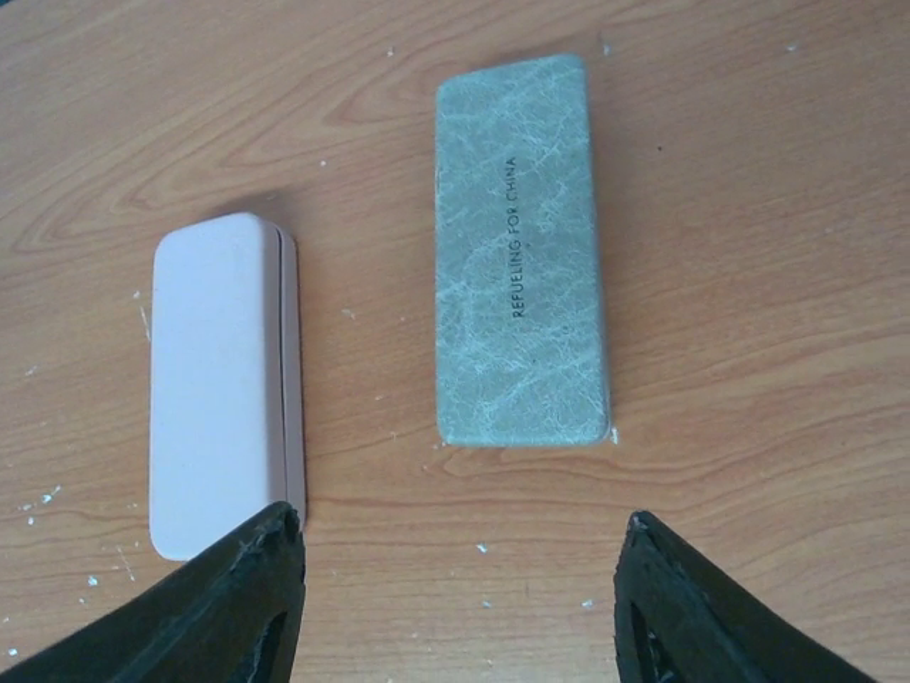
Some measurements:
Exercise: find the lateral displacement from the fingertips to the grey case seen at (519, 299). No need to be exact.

2 centimetres to the right

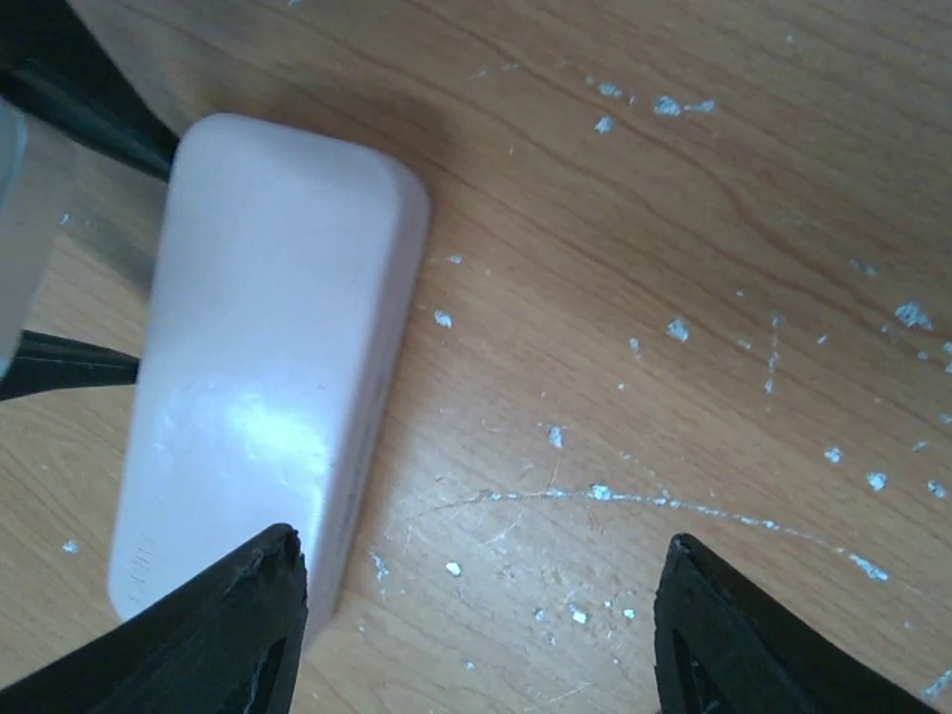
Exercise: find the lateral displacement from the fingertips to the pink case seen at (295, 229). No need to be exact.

5 centimetres to the left

